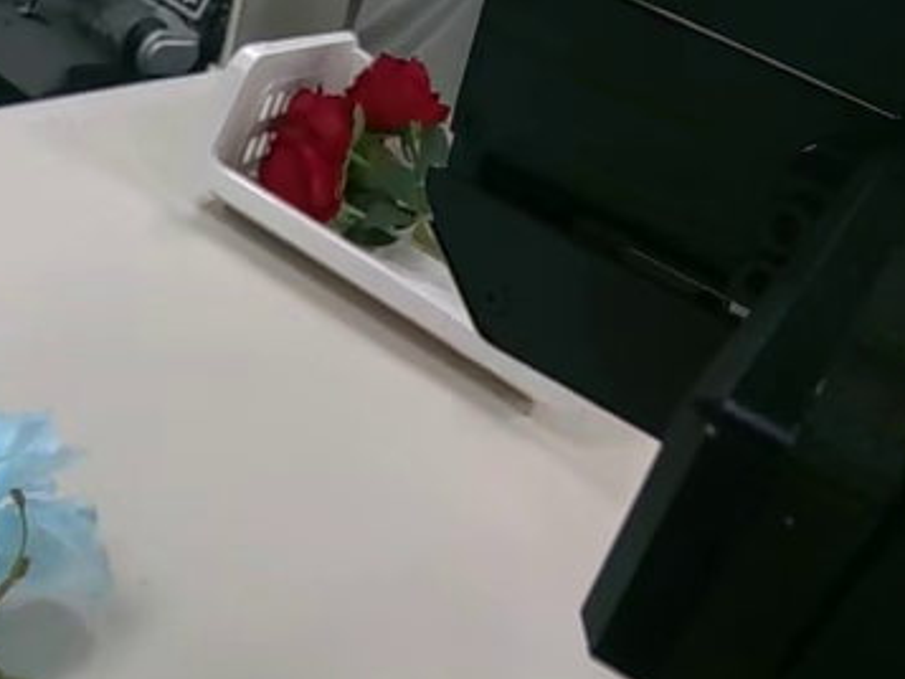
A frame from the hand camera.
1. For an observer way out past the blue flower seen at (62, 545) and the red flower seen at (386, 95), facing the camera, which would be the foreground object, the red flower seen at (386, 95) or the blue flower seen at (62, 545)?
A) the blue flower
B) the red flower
B
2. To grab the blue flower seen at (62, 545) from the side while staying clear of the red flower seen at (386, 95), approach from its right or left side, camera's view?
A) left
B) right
A
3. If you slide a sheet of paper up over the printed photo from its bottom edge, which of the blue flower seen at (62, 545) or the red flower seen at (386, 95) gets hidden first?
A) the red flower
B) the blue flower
B
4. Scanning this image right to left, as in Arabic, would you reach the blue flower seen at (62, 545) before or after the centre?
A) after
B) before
A
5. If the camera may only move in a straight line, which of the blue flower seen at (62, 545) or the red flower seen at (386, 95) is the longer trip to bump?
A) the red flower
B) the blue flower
A
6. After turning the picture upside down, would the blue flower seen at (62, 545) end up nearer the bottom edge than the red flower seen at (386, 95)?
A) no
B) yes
A
